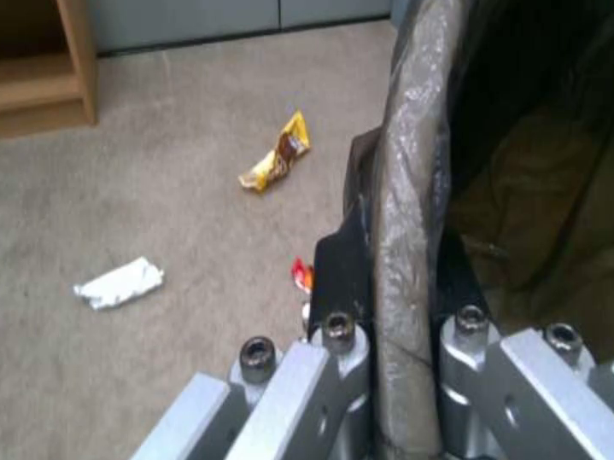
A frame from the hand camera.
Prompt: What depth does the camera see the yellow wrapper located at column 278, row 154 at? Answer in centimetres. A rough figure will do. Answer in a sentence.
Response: The distance between the lens and the yellow wrapper located at column 278, row 154 is 81 cm.

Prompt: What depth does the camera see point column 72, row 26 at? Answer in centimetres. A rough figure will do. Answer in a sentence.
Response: The distance between the lens and point column 72, row 26 is 83 cm.

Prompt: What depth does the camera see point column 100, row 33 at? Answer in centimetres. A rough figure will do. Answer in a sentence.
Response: The distance between the lens and point column 100, row 33 is 110 cm.

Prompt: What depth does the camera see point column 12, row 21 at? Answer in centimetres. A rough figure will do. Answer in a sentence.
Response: The distance between the lens and point column 12, row 21 is 98 cm.

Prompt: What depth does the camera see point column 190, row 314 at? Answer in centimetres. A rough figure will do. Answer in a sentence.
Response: The distance between the lens and point column 190, row 314 is 60 cm.

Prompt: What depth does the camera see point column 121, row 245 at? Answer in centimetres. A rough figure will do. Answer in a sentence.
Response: The distance between the lens and point column 121, row 245 is 69 cm.

